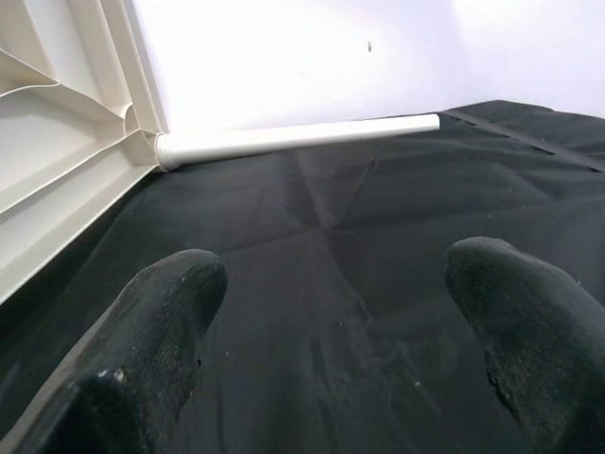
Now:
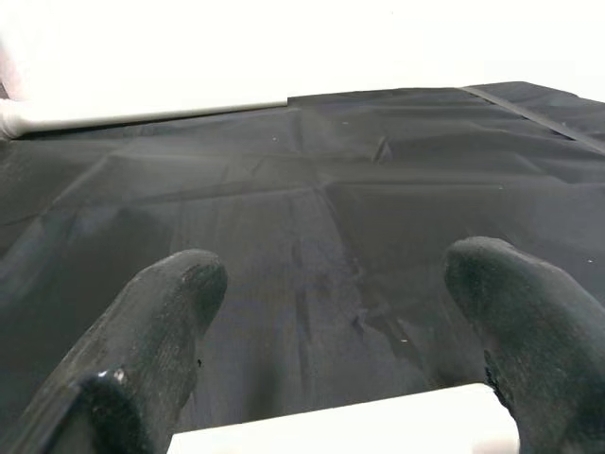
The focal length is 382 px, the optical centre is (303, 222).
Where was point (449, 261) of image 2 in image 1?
on the gripper
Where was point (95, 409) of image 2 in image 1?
on the gripper
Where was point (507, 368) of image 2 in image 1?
on the gripper
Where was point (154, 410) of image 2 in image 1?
on the gripper
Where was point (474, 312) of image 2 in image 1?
on the gripper
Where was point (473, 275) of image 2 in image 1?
on the gripper
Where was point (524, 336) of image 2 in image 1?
on the gripper
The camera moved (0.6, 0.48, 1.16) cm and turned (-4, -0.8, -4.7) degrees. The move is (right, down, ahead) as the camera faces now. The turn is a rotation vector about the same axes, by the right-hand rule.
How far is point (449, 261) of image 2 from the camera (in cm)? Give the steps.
Match in image 1: it moves with the camera, so can't triangulate
Depth: about 10.0 cm
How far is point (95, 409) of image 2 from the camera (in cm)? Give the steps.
Match in image 1: it moves with the camera, so can't triangulate
Depth: about 5.6 cm
